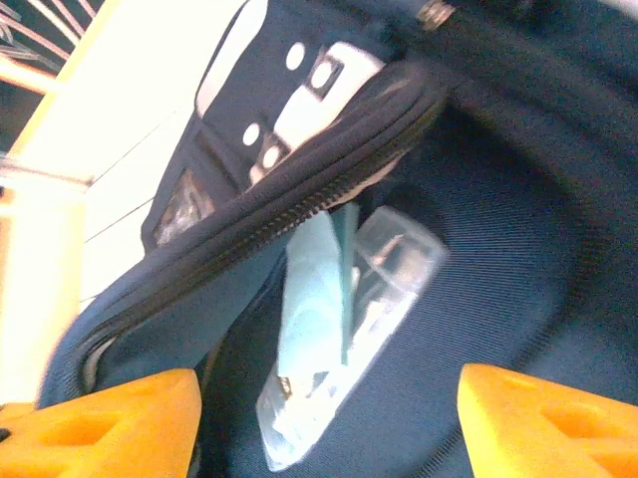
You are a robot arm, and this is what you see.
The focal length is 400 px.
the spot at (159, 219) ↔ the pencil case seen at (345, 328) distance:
26cm
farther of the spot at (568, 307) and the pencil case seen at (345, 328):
the pencil case seen at (345, 328)
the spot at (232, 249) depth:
9cm
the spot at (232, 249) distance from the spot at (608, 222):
11cm
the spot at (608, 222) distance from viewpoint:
12cm
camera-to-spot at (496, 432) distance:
7cm
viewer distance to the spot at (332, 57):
25cm
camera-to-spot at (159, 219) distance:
37cm
